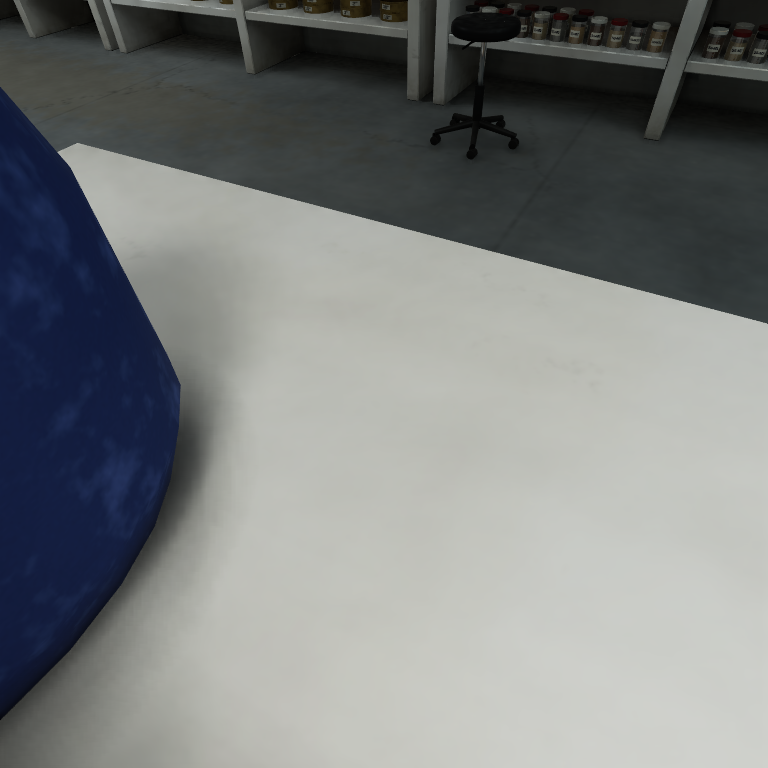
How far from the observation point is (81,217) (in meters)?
0.212

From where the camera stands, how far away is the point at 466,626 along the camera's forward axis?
24.7 cm

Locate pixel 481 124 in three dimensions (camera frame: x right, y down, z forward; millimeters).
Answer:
(519, -1383, 2779)

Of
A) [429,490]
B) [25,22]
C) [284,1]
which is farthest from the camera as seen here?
[25,22]

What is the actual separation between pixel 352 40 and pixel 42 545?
14.919ft

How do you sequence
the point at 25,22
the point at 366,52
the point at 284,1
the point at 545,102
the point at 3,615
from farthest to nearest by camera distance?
the point at 25,22 → the point at 366,52 → the point at 284,1 → the point at 545,102 → the point at 3,615

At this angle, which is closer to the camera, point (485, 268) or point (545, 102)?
point (485, 268)

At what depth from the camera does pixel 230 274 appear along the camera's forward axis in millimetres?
450

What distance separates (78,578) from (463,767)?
0.577 feet

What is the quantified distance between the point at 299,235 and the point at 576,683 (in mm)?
411

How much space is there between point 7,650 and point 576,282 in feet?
1.386

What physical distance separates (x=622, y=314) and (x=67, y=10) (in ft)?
20.694

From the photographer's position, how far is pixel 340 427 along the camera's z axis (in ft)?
1.088

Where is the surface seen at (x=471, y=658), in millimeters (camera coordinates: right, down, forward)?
(40, 125, 238)

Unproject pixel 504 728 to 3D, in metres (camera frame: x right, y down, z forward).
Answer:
(0.051, 0.145, 0.219)

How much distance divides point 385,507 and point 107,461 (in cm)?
14.2

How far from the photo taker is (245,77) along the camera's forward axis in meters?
3.729

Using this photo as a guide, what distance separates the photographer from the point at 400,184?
8.352ft

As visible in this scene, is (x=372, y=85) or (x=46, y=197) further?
(x=372, y=85)

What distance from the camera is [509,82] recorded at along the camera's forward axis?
11.514 ft

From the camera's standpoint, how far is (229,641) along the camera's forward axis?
0.245 metres

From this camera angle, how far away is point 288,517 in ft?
0.948

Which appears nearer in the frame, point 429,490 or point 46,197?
point 46,197
